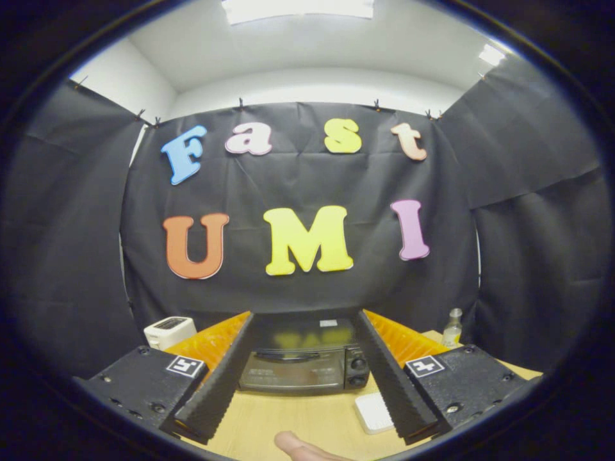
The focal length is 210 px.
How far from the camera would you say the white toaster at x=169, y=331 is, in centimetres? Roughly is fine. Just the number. 48
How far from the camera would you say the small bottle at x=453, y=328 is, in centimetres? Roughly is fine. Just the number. 46
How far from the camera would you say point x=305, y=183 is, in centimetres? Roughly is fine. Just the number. 89
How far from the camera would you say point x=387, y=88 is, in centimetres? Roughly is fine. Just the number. 113
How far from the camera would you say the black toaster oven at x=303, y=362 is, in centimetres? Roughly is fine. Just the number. 37
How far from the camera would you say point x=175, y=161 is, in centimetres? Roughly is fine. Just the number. 85
